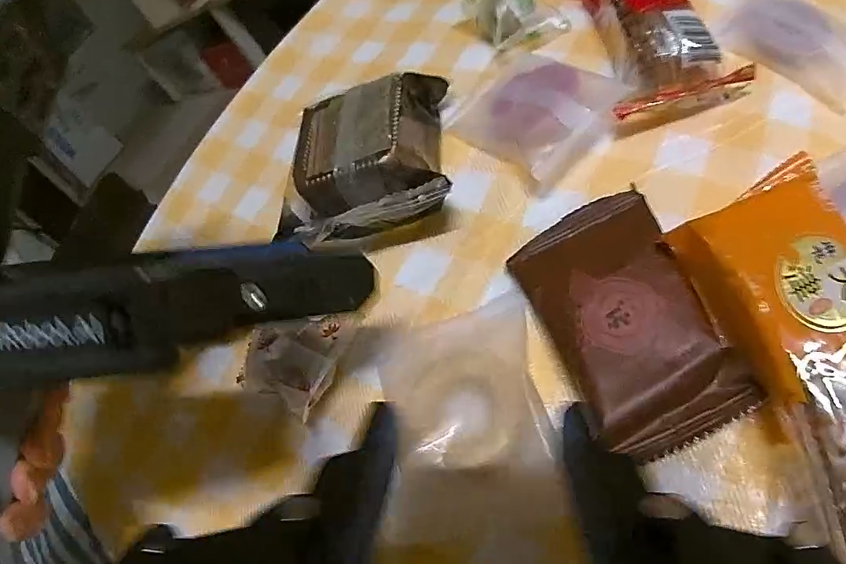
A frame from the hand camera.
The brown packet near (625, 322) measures 1.8 inches across.
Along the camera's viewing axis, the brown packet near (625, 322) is 5.5 inches out.
